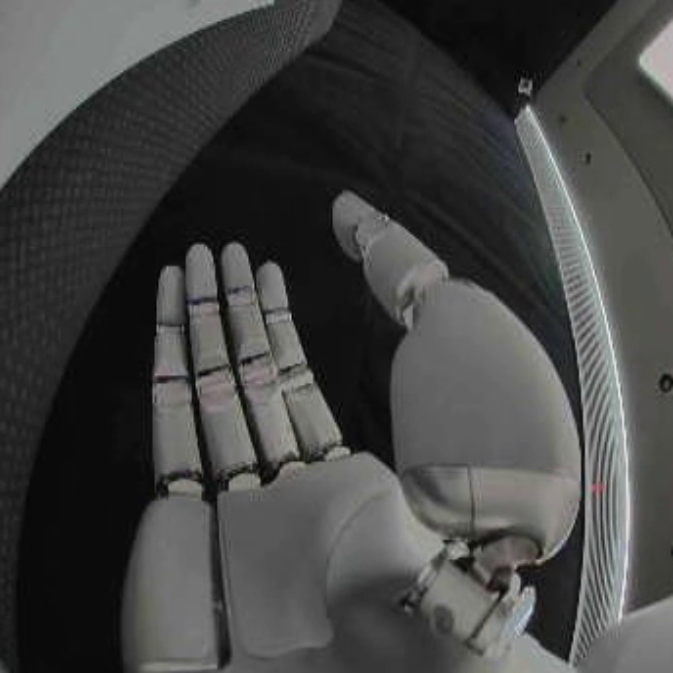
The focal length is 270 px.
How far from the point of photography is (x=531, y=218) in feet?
4.516

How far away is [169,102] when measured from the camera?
0.561ft

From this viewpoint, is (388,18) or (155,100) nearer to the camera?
(155,100)

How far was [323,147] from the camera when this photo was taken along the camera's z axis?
80.6 cm

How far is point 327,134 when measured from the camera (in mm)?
837

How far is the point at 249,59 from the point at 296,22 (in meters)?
0.151

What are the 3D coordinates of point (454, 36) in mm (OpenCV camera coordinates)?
(1162, -2376, 1770)

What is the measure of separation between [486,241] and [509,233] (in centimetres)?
28.9

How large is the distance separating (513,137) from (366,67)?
5.758ft

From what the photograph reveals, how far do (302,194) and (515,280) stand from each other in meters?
0.967

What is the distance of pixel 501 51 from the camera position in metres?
1.716

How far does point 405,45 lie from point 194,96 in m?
2.214

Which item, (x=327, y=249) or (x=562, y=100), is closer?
(x=327, y=249)

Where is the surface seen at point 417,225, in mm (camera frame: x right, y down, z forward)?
(280, -304, 853)

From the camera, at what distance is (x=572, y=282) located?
1.307 m

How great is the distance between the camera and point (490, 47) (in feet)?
5.686

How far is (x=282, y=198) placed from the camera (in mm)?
680

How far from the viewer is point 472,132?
4.611ft

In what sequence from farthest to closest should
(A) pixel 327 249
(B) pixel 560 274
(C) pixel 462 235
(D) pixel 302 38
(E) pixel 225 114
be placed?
1. (B) pixel 560 274
2. (C) pixel 462 235
3. (A) pixel 327 249
4. (D) pixel 302 38
5. (E) pixel 225 114

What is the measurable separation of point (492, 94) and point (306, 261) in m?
2.808

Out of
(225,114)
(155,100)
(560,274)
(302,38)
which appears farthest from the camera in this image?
(560,274)

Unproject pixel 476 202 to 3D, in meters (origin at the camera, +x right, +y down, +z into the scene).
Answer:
(0.670, -0.507, 1.091)

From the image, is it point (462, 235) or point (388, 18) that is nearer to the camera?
point (462, 235)
